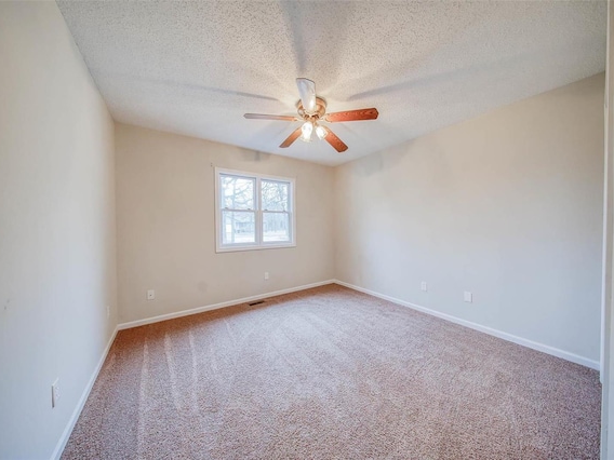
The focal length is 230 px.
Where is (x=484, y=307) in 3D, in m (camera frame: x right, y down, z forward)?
(2.05, 0.89, 2.53)

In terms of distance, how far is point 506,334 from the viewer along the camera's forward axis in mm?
2363

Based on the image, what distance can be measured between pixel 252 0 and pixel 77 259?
200 centimetres

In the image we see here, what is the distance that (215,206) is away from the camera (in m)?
3.45

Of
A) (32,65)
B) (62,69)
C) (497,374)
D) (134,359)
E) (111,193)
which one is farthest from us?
(111,193)

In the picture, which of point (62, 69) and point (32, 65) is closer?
point (32, 65)

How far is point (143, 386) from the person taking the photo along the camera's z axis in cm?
183

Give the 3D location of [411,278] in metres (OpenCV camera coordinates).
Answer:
(1.56, 0.71, 3.32)

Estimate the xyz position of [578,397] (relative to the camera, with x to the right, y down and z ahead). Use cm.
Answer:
(194, 120, 155)

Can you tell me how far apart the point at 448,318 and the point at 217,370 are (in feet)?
8.95

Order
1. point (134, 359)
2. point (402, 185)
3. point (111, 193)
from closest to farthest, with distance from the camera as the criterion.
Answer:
point (134, 359), point (111, 193), point (402, 185)

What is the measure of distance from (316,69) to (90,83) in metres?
1.86

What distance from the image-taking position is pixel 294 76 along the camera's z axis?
1.88 meters

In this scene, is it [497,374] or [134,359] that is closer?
[497,374]

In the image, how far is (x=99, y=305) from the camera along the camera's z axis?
2.16 metres

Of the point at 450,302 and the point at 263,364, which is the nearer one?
the point at 263,364

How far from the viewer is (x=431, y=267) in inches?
121

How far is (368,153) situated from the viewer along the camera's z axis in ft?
12.8

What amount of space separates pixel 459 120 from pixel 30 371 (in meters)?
3.98

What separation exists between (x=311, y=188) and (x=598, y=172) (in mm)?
3520

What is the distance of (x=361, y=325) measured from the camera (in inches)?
110

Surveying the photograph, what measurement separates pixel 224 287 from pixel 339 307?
178 cm

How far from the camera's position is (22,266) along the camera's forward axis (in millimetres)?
1057
